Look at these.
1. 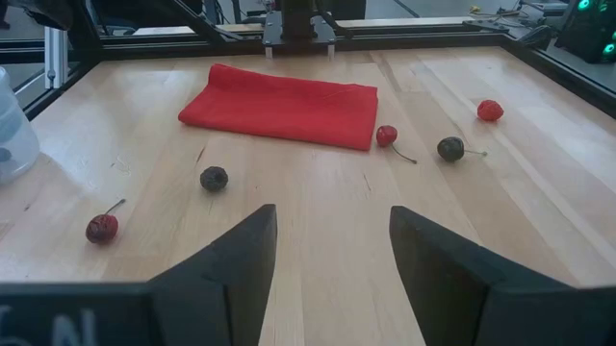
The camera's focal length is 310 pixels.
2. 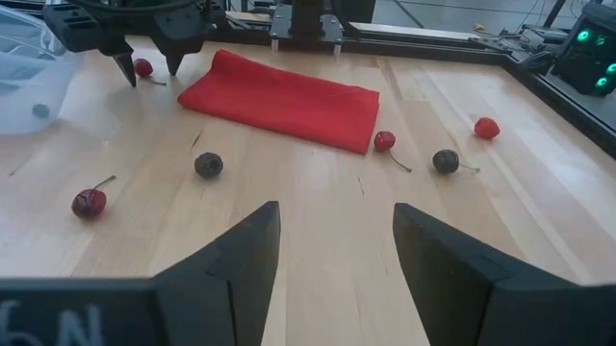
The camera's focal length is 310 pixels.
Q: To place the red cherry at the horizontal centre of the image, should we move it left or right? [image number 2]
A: left
